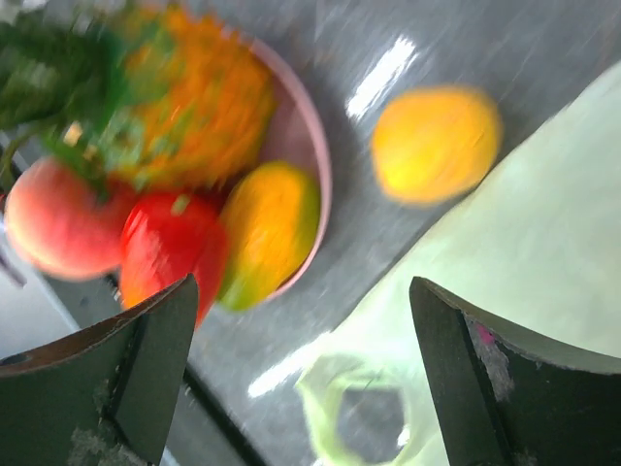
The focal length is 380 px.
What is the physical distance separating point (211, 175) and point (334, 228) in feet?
0.316

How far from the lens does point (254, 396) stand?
0.365 metres

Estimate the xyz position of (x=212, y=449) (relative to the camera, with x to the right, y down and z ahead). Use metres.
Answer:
(-0.108, 0.242, 0.423)

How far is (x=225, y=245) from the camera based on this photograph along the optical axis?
0.213 metres

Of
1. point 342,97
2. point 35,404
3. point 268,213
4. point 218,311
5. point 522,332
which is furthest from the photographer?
point 218,311

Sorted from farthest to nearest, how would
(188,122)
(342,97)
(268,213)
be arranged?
(342,97)
(268,213)
(188,122)

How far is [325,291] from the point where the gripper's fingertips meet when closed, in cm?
14.3

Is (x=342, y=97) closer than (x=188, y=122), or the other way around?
(x=188, y=122)

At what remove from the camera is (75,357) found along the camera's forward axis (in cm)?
7.5

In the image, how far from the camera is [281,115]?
9.79 inches

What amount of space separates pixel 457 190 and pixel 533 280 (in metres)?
0.057

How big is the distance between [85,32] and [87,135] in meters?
0.045

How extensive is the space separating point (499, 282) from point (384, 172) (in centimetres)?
8.0

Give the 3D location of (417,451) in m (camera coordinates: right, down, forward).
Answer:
(0.063, 0.126, 0.217)

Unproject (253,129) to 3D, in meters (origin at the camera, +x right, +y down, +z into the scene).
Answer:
(-0.031, -0.059, 0.214)

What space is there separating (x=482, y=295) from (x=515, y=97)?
0.104 metres

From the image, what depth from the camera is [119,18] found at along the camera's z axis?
17.2cm

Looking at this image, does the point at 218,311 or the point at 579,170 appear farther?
the point at 218,311

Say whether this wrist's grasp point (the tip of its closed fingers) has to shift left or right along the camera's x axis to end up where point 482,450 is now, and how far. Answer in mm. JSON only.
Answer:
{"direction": "right", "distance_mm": 43}

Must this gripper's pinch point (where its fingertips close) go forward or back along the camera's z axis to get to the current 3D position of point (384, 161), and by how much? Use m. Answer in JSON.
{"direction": "forward", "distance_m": 0.034}

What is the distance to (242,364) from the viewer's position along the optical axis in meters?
0.360

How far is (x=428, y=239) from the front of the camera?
204mm

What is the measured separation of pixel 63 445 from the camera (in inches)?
2.68

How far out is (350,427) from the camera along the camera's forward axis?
317mm

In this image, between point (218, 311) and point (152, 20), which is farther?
point (218, 311)

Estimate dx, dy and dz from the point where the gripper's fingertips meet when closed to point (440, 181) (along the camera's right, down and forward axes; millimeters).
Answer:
(63, -45, 26)

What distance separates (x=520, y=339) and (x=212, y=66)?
17.4 cm
